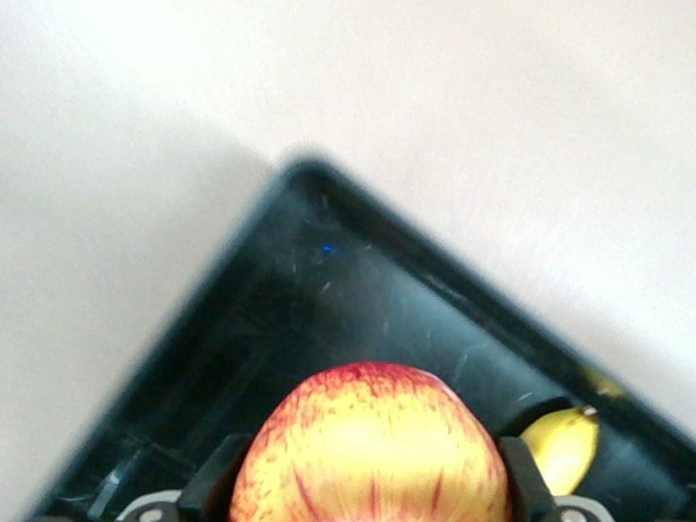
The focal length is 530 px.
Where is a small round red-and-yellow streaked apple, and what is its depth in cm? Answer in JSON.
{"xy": [369, 492], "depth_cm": 11.4}
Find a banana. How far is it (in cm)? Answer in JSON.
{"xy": [560, 440], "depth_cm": 28.9}
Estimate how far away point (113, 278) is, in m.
0.283
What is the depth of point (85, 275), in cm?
28.1
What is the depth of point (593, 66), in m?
0.308
